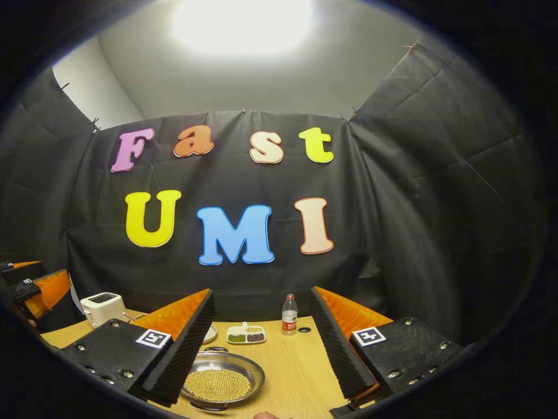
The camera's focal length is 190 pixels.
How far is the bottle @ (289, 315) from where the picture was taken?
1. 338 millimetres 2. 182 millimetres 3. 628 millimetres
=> 3
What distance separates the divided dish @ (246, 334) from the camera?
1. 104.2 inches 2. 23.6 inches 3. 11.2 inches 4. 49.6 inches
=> 2
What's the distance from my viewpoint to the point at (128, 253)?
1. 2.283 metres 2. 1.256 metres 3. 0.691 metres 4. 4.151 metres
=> 3
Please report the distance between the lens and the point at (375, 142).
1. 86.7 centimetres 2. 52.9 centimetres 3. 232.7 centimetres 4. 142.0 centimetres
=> 1
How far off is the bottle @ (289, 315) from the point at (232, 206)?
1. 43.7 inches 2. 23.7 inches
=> 2
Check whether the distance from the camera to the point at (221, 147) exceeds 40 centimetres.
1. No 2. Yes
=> 2
